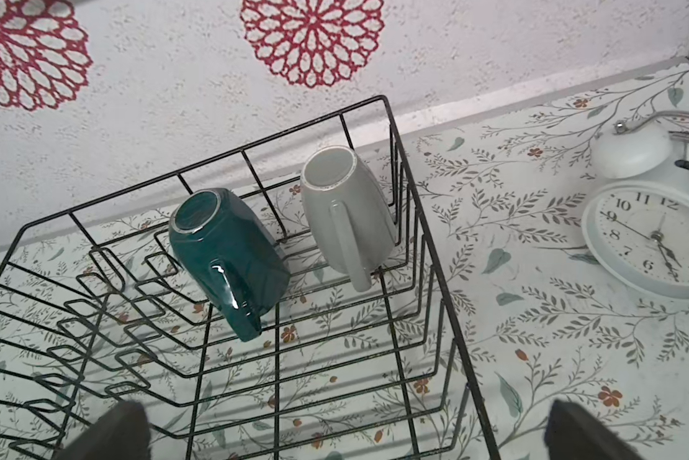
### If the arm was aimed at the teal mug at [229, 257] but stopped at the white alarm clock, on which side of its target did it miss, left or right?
Right.

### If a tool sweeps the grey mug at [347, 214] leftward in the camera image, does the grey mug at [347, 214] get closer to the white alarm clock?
No.

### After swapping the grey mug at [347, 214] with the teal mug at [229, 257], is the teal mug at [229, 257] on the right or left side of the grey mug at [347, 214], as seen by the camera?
Right.

